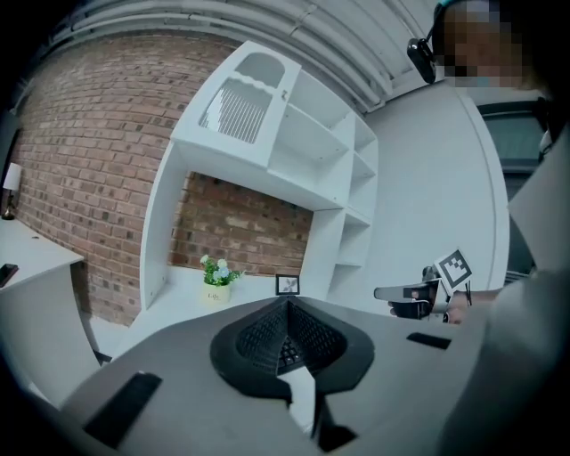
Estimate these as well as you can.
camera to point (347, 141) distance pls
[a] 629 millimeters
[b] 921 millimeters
[a]
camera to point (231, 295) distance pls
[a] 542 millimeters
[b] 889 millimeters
[a]
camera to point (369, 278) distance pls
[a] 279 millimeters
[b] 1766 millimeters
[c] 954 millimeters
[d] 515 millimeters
[c]
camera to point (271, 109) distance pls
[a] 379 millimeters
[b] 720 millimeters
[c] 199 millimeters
[a]
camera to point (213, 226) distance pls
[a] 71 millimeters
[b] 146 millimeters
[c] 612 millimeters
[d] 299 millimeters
[c]
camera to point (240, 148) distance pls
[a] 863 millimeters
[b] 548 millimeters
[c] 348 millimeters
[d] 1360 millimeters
[c]
